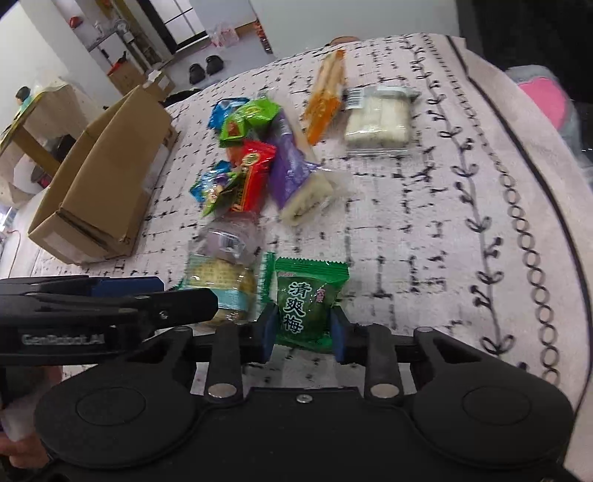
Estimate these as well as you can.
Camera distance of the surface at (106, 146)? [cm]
The surface at (106, 146) sits about 22.4 centimeters away.
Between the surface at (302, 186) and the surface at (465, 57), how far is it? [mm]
Estimated: 255 millimeters.
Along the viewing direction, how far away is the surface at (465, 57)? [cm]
About 21.9 centimeters.
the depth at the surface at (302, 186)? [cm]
Around 18.0 centimeters.
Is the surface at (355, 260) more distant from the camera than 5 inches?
yep
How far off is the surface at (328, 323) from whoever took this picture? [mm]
Roughly 131 millimeters.
